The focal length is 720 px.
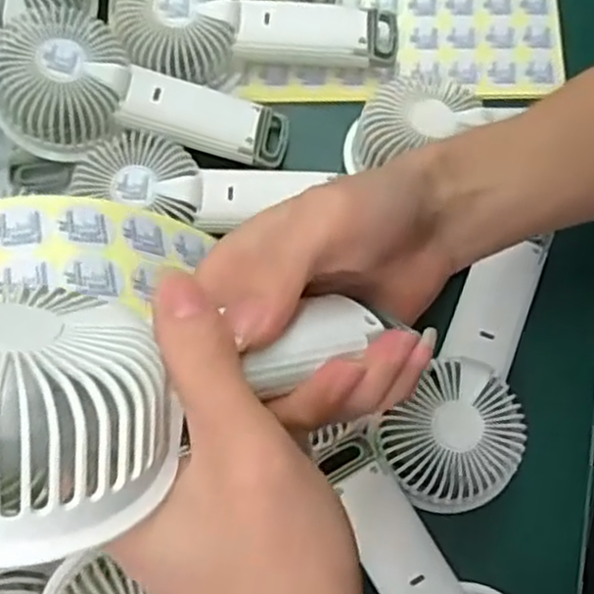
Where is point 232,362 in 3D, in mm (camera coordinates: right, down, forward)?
(-18, 19, 201)

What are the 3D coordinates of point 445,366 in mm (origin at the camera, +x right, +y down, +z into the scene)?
(85, 41, 413)

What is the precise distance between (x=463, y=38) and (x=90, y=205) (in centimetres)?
31.8

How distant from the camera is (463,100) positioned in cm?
44.7

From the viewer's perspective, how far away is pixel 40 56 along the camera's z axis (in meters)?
0.430

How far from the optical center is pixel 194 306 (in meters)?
0.206

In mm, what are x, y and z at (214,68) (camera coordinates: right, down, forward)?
(-54, -147, 478)

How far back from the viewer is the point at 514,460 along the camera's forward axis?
0.399 m

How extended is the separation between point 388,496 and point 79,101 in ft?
0.982

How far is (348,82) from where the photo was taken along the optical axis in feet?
1.634

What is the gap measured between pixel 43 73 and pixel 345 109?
0.195m

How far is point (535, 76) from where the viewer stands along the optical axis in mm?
498

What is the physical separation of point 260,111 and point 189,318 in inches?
11.49

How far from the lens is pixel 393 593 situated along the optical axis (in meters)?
0.381

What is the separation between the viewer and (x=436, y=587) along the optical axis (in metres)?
0.379

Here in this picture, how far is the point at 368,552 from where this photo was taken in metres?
0.391

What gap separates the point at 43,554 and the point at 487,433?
0.936ft

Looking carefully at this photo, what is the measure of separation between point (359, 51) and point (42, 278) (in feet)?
0.956
